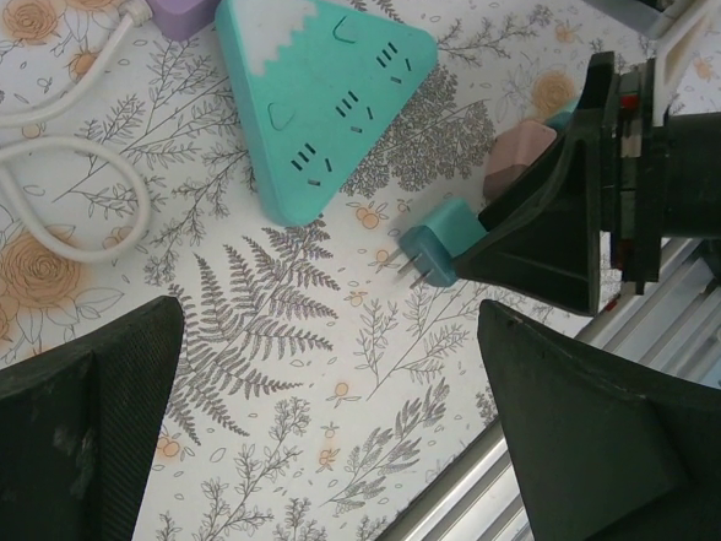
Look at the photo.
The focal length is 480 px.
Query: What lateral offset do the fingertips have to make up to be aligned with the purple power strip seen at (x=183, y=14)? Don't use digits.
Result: eighty-two millimetres left
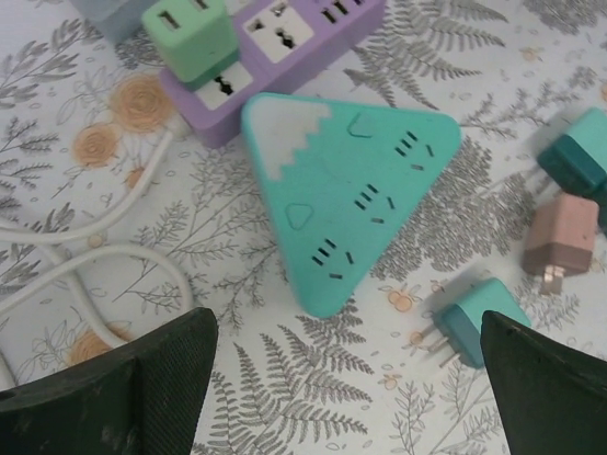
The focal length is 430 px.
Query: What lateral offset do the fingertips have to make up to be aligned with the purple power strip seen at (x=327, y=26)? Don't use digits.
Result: fourteen millimetres left
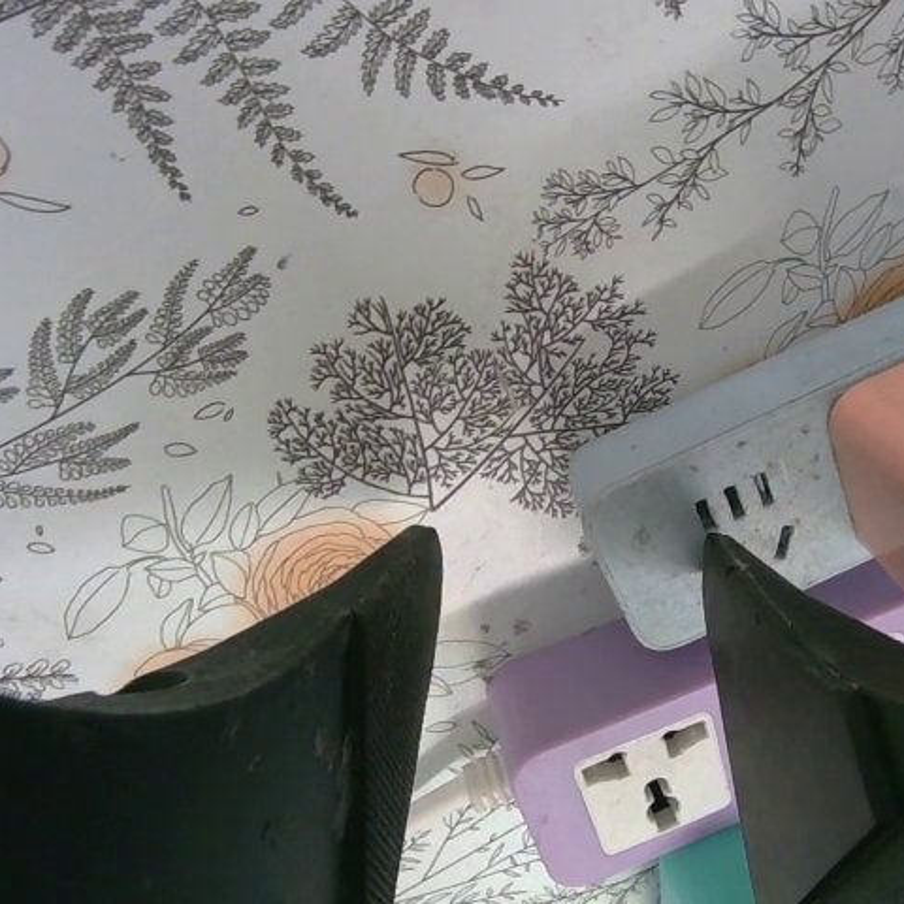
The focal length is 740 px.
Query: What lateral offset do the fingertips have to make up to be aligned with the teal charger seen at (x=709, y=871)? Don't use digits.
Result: thirty-six millimetres right
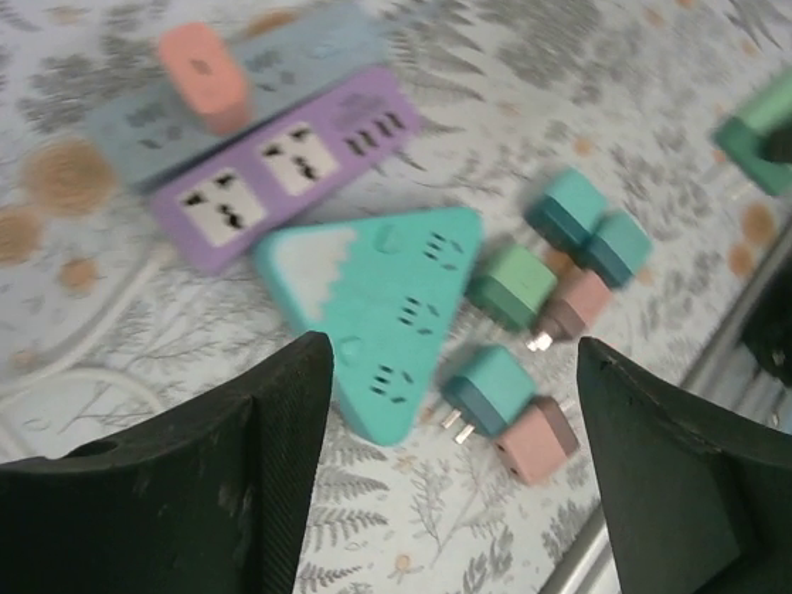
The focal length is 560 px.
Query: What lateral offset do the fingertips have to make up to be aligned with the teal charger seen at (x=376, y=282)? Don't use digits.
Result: forty-three millimetres left
